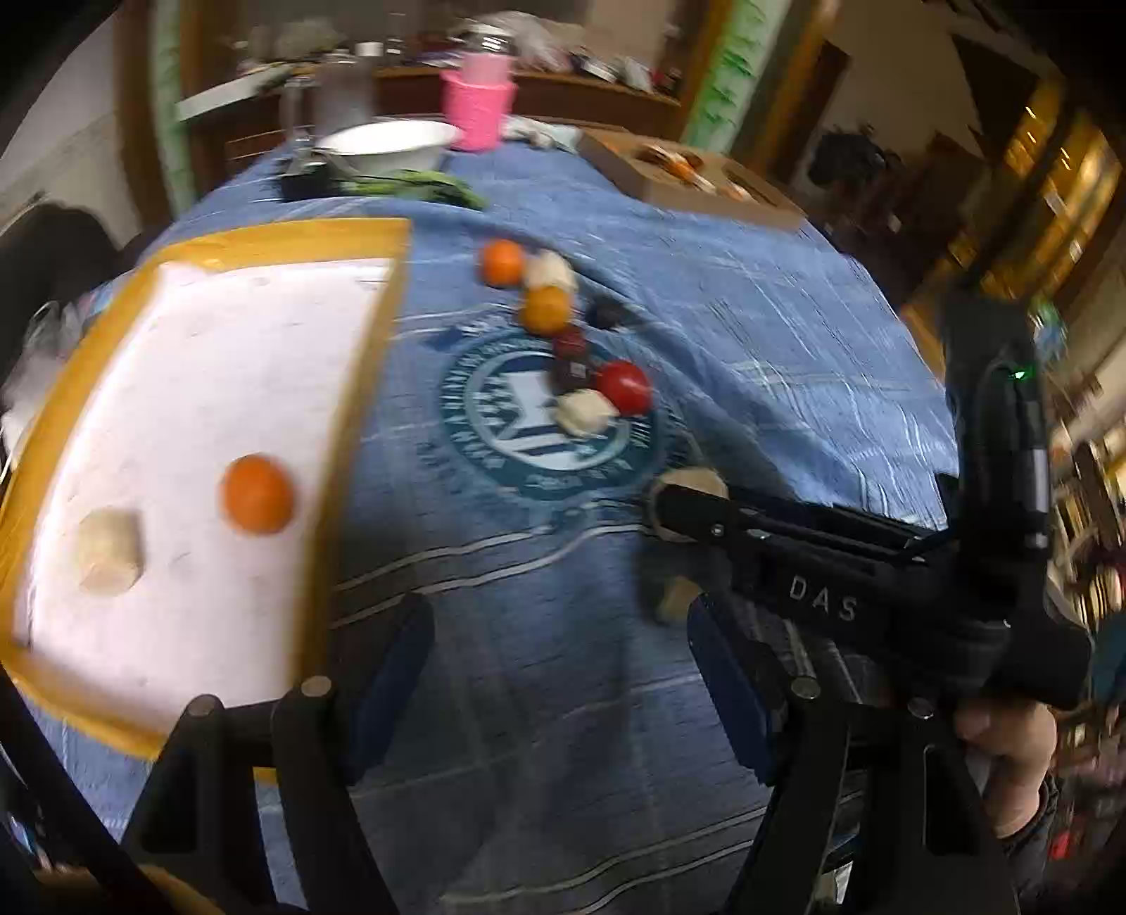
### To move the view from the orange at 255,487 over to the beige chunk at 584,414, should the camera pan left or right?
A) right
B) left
A) right

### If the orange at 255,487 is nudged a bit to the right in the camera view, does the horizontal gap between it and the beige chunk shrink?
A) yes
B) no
A) yes

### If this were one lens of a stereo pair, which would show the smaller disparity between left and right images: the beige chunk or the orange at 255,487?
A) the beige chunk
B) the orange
A) the beige chunk

